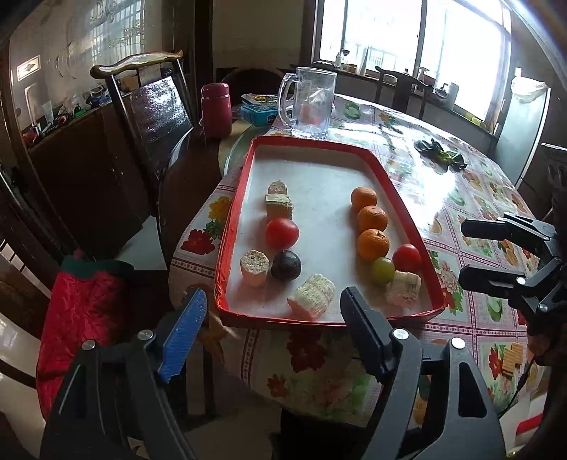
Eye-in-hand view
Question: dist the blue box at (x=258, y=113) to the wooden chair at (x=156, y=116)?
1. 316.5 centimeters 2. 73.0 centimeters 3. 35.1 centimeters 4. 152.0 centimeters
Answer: 3

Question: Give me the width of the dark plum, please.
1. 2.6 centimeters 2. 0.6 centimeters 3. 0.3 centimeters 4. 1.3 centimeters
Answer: 1

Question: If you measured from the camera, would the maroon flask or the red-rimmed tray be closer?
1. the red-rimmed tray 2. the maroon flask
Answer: 1

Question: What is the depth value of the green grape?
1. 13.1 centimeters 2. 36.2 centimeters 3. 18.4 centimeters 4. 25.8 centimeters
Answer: 3

